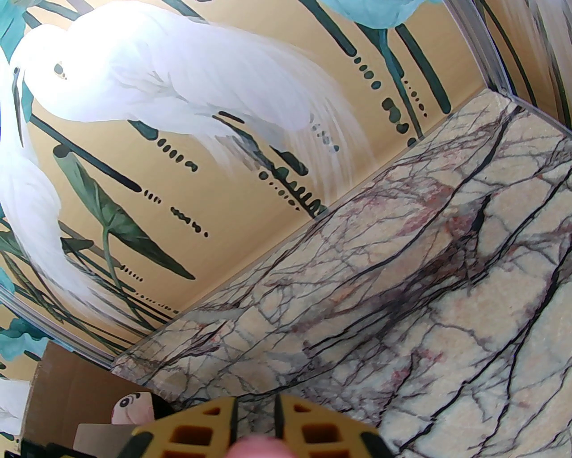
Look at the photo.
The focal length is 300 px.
Q1. The spot at [483, 330] is it farther from camera than the spot at [395, 188]? Answer yes or no.
A1. no

Q2. Say whether the spot at [371, 252] is located less than 64 centimetres from the camera that shot this. Answer yes or no.
A2. yes

Q3. Is it more than 10 centimetres from the camera to the spot at [208, 51]? Answer yes or no.
A3. yes

Q4. Range to the spot at [292, 269] (cm)? No need to be exact. Tell me briefly.
A4. Looks like 43 centimetres.

Q5. What's the depth to the spot at [188, 152] (cm)? No need to be exact. Tell me briefly.
A5. Roughly 42 centimetres from the viewpoint.

Q6. Distance of the spot at [359, 70] from the lens (cm)? No need to be exact. Tell me briefly.
A6. Roughly 35 centimetres from the viewpoint.

